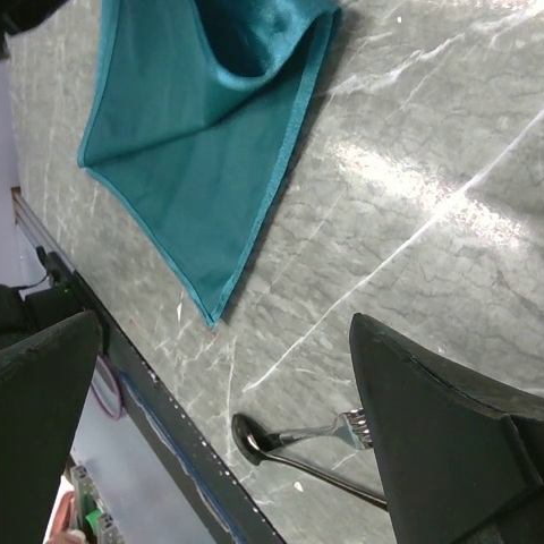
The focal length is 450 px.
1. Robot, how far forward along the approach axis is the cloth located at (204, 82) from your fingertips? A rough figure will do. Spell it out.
one hundred ninety millimetres
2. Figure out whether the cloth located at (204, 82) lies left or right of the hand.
left
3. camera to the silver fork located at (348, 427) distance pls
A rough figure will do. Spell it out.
two hundred sixty-seven millimetres
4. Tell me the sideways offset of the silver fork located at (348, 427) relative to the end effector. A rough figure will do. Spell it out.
right seventy-two millimetres
